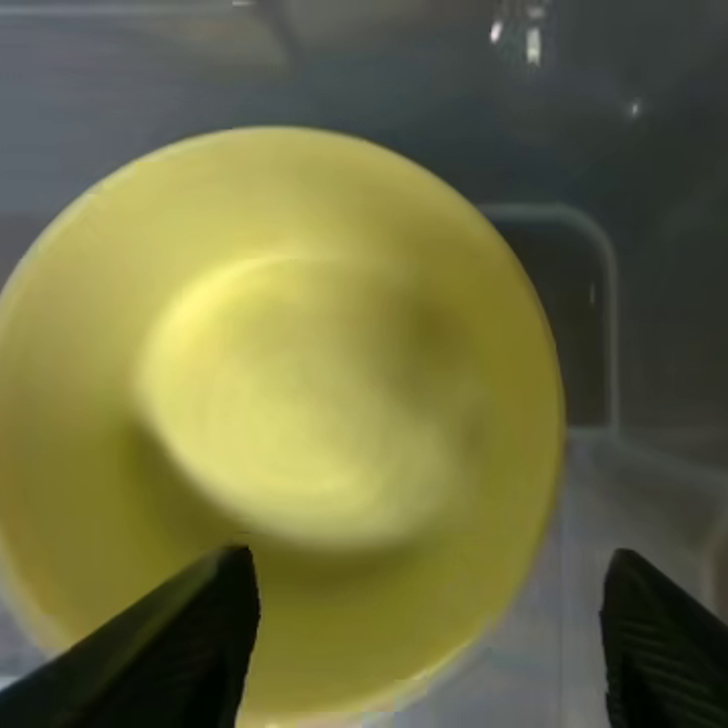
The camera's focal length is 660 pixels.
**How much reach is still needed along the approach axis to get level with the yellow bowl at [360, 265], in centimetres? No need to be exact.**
9cm

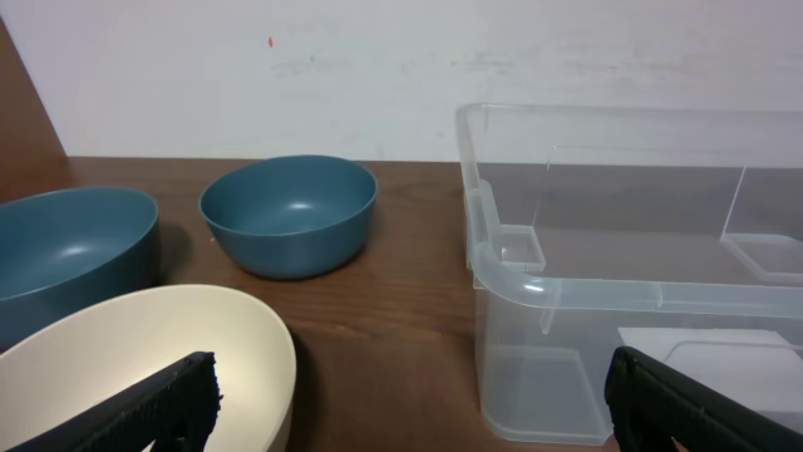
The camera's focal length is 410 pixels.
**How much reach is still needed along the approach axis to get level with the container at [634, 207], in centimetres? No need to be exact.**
32cm

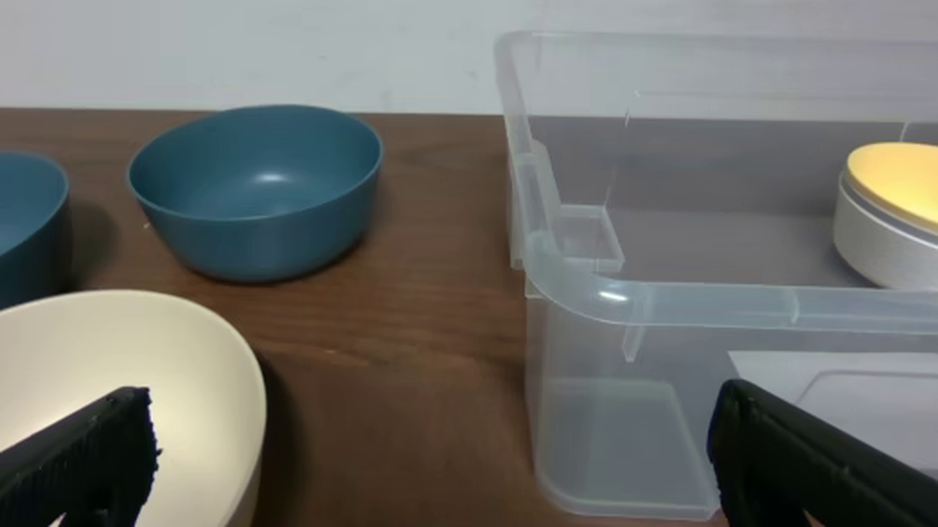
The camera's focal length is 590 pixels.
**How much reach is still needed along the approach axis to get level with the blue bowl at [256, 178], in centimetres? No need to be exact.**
36cm

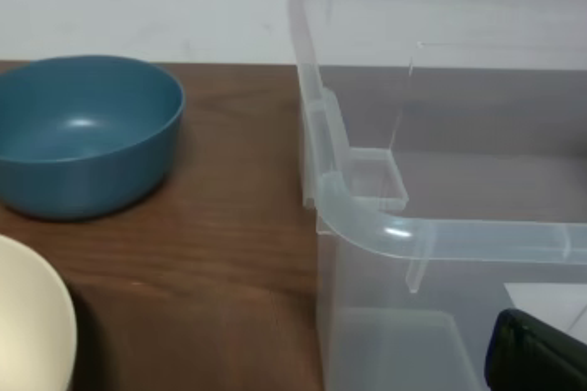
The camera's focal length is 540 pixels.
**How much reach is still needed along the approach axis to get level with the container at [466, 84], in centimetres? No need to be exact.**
32cm

